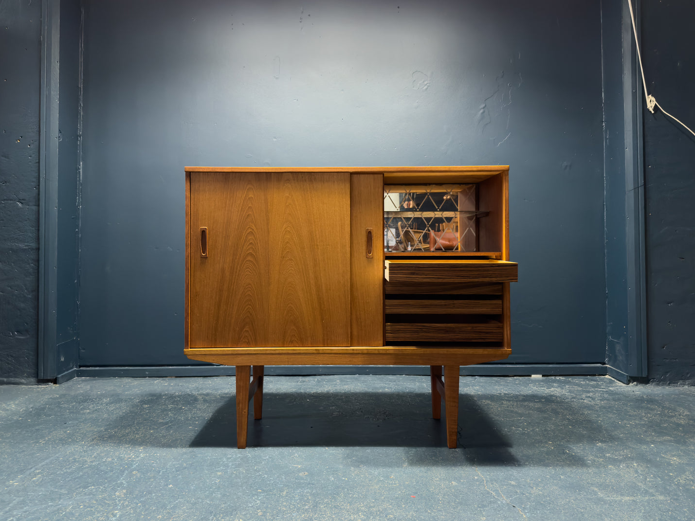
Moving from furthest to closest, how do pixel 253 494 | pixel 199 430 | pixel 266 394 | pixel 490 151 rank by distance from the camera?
pixel 490 151 → pixel 266 394 → pixel 199 430 → pixel 253 494

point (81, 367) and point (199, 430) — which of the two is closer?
point (199, 430)

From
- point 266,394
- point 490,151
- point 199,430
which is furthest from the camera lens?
point 490,151

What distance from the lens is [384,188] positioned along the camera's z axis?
5.96ft

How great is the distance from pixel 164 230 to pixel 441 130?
2031mm

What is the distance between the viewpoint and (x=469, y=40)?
107 inches

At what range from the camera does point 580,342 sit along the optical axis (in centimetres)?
268

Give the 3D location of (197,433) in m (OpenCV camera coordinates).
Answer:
(-0.68, 0.79, 1.78)

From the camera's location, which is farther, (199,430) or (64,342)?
(64,342)

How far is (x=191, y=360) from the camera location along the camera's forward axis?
106 inches

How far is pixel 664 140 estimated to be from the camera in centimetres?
249

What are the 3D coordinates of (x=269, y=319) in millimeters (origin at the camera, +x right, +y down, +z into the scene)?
(-326, 246, 1632)

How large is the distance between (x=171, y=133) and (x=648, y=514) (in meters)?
3.08

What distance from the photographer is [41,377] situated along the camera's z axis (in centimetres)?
246

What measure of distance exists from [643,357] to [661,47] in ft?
6.46

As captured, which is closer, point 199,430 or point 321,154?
point 199,430

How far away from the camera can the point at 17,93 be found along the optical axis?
252 centimetres

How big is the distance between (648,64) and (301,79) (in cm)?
224

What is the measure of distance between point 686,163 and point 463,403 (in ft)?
6.85

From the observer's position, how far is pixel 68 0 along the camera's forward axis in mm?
2567

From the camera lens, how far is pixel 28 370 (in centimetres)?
247

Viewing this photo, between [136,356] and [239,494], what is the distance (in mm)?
1734

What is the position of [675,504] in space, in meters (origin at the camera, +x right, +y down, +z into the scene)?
(1.05, 0.78, 1.25)
